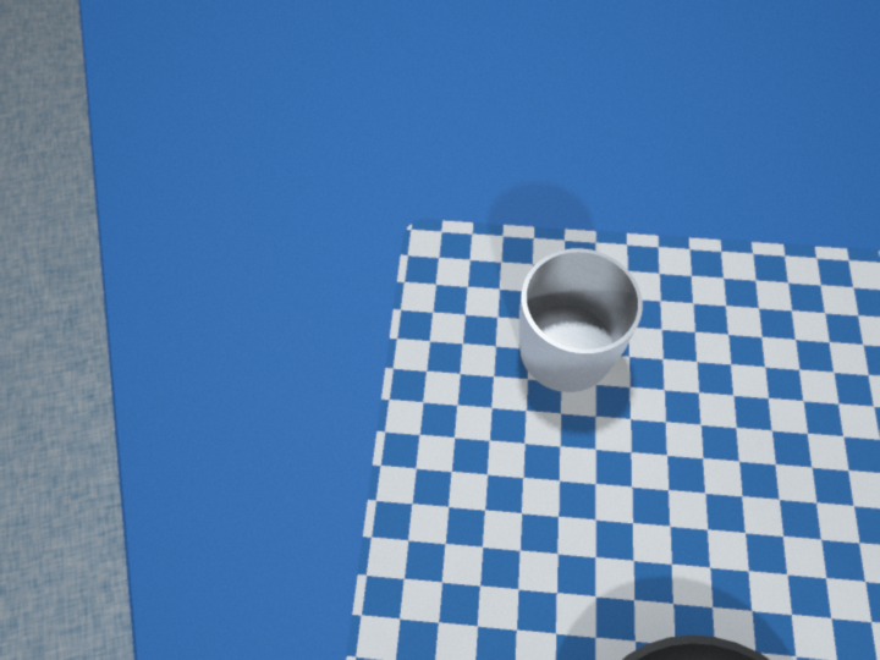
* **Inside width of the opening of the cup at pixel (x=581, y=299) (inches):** 1.8 inches
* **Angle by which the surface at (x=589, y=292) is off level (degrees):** 85°
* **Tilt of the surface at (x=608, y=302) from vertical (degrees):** 4°
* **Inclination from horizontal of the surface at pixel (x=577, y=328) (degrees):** 0°
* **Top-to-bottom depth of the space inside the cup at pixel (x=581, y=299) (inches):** 1.7 inches
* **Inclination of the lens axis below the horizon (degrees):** 63°
